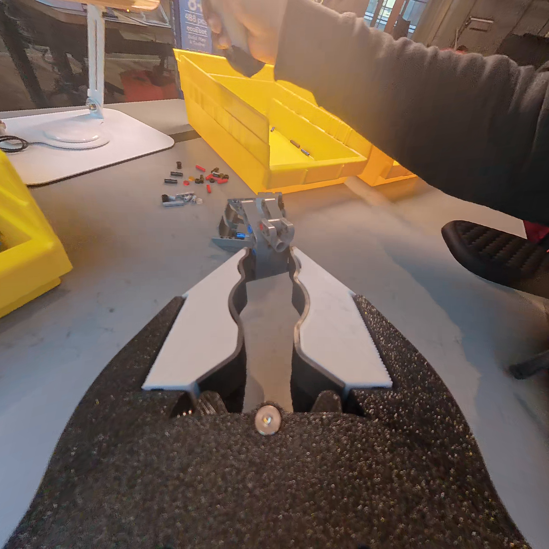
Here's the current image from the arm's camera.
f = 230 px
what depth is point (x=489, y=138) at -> approximately 23.4 cm
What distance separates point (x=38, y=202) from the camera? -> approximately 23.8 cm
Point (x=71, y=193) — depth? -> approximately 25.7 cm
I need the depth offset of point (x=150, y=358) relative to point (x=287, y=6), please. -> approximately -16.4 cm
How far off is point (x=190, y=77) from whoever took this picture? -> approximately 35.8 cm
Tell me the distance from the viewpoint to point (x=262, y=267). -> approximately 14.5 cm
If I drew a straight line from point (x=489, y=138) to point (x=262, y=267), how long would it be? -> approximately 27.8 cm
